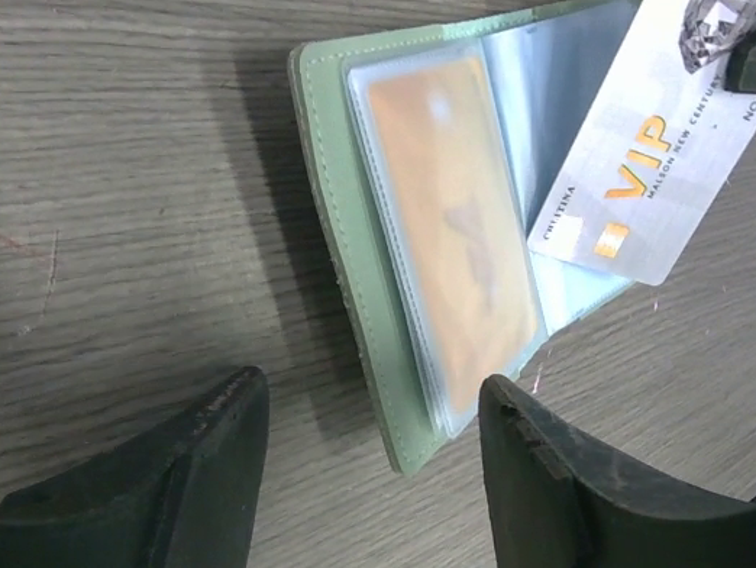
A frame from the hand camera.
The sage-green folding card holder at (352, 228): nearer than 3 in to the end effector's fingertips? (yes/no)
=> Yes
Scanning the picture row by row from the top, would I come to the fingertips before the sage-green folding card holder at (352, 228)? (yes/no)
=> No
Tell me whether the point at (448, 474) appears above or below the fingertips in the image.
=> Below
